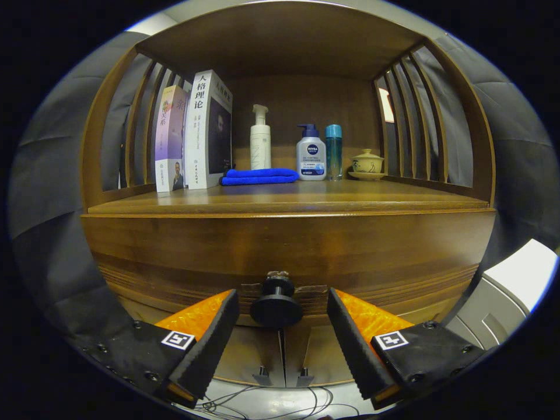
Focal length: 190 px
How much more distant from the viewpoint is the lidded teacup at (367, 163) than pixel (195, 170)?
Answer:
~0.087 metres
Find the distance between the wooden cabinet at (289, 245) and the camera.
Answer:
~0.147 metres
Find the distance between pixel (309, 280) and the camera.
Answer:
~0.154 metres
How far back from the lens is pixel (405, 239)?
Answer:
~0.142 metres
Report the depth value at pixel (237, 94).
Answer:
~0.431 metres
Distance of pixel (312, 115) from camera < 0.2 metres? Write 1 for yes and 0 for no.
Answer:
0
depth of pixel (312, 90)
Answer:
~0.421 metres
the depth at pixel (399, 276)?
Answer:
~0.151 metres
